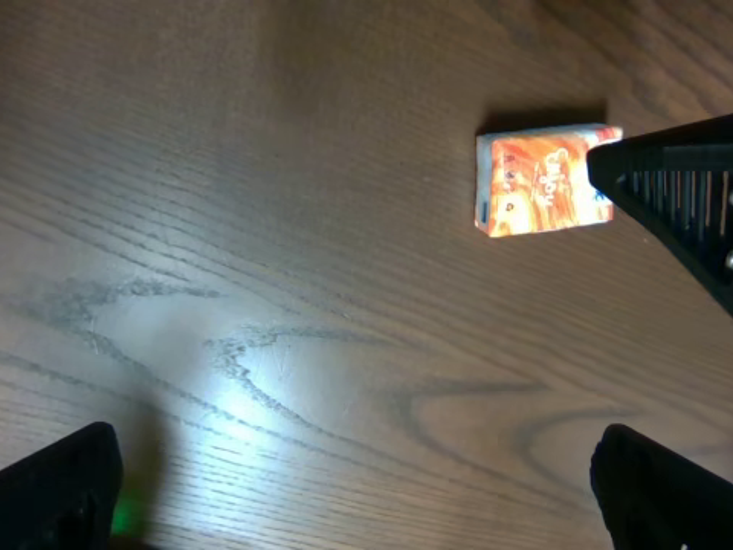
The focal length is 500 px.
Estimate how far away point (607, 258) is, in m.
0.31
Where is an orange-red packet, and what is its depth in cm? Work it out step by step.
Pixel: (539, 197)
Edges: (543, 130), (553, 229)
Apparent size = sqrt((553 - 543)**2 + (229 - 130)**2) = 100 px
True size ~ 5.3 cm
Distance = focal length * true size / apparent size = 500 * 5.3 / 100 = 26.5 cm
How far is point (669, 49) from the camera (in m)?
0.28
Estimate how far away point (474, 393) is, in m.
0.33
